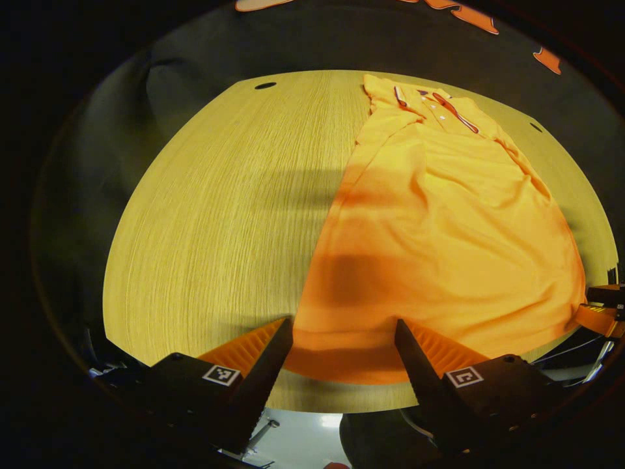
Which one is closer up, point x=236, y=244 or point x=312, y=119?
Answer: Point x=236, y=244
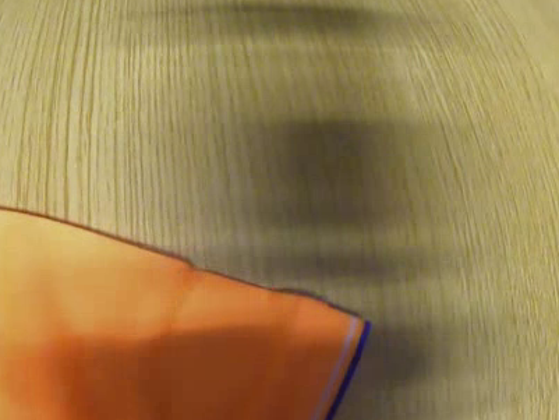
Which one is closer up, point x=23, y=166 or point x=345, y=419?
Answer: Point x=345, y=419
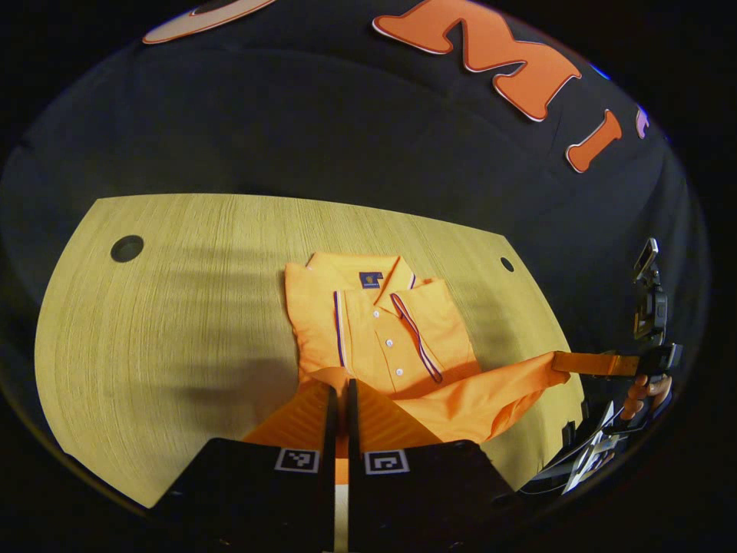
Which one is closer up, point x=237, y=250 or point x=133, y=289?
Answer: Point x=133, y=289
